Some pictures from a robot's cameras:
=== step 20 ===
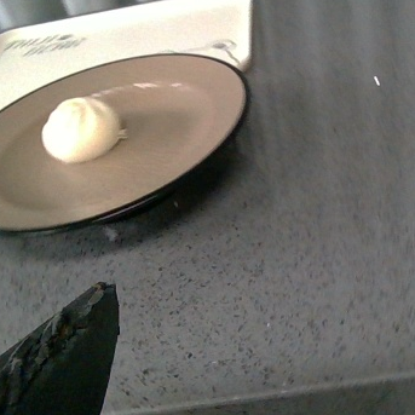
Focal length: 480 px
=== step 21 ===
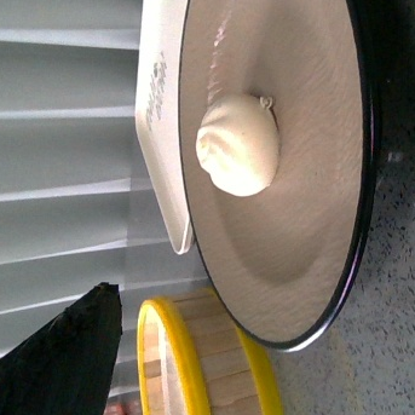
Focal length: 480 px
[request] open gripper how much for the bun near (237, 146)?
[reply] Looks like 4.6 cm.
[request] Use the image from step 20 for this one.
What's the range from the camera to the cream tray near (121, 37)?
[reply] That's 62.2 cm.
